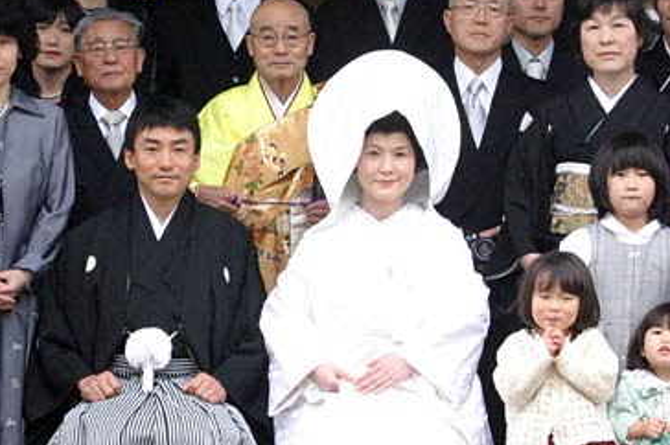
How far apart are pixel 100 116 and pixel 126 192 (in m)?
0.38

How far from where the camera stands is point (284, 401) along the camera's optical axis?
6.27 meters

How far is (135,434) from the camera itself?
20.0 feet

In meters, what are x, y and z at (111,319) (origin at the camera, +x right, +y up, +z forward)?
(-0.66, -0.28, 6.30)

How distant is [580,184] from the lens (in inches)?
256

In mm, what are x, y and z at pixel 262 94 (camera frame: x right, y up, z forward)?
(-234, 411, 6879)

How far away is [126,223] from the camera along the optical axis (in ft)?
21.0

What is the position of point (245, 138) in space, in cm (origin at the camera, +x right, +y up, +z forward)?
(-28, 27, 683)

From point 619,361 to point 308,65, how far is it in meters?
1.73

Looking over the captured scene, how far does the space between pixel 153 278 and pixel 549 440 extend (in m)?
1.25

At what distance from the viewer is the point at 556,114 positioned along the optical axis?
6585mm

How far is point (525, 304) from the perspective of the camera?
6.11 m

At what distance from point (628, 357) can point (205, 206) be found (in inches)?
52.4

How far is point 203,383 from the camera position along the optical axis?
6.24m

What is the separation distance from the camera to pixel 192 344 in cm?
629

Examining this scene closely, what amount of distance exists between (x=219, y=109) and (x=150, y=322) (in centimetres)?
92

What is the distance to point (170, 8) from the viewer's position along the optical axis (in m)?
7.82

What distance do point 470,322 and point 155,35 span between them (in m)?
2.09
